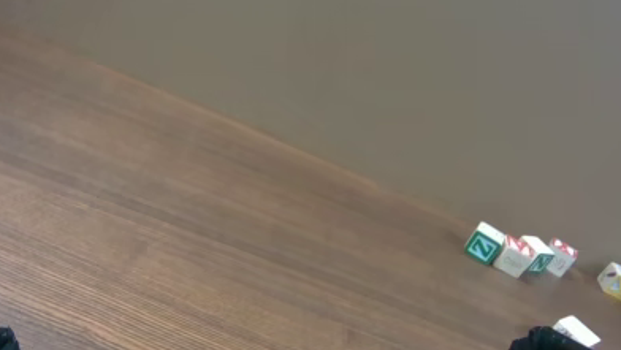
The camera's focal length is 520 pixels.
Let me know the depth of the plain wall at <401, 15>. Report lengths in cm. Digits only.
56.7
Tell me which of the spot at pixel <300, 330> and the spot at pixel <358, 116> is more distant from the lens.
spot at pixel <358, 116>
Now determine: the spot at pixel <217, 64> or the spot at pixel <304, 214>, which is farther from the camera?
spot at pixel <217, 64>
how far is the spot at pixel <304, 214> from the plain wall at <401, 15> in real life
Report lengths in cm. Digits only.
24.5
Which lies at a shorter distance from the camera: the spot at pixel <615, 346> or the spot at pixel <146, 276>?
spot at pixel <146, 276>
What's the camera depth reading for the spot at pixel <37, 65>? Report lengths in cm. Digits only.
54.6
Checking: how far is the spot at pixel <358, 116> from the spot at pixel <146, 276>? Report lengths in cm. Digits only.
34.9
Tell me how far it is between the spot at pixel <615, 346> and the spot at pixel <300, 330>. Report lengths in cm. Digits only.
35.4
